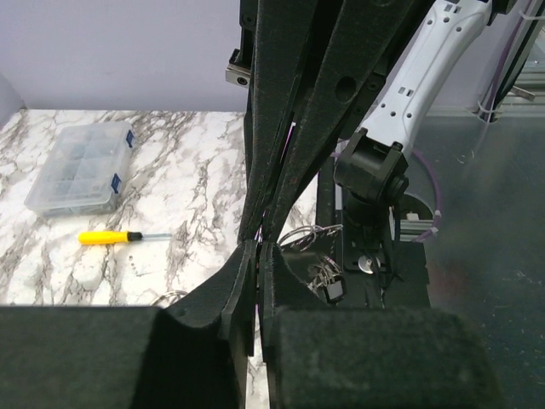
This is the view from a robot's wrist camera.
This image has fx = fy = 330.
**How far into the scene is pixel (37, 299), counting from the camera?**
Estimated at 46.7 centimetres.

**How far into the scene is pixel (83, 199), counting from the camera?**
Estimated at 53.3 centimetres.

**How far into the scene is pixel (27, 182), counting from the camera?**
Estimated at 62.1 centimetres.

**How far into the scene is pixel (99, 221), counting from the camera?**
Estimated at 55.0 centimetres.

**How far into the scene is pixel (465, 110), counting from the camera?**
Estimated at 66.8 centimetres.

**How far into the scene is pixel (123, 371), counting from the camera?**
Estimated at 3.1 centimetres.

